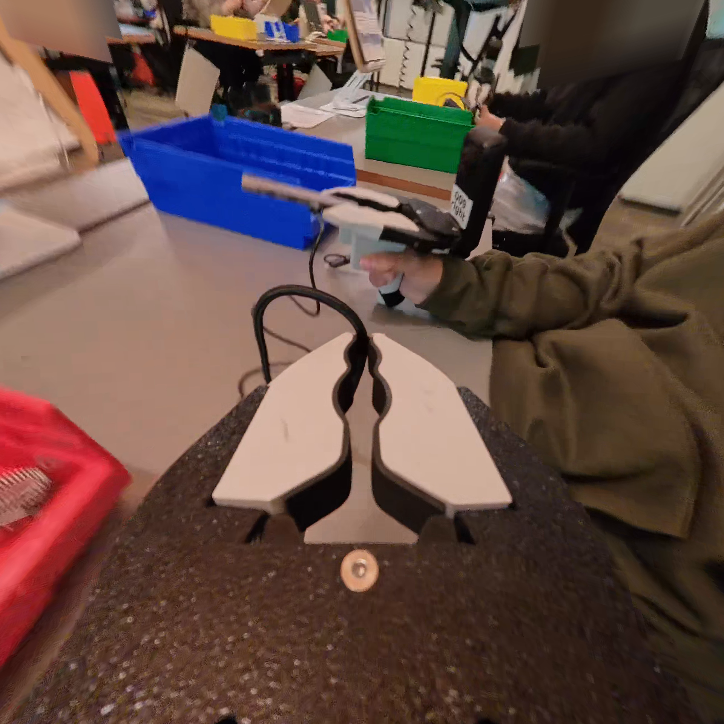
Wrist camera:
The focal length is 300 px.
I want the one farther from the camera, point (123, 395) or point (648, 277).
point (648, 277)
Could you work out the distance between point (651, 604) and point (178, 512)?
about 328 millimetres
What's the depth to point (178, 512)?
about 61 millimetres
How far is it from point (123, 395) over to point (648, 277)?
about 534 millimetres
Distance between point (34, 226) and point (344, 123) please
about 927 millimetres
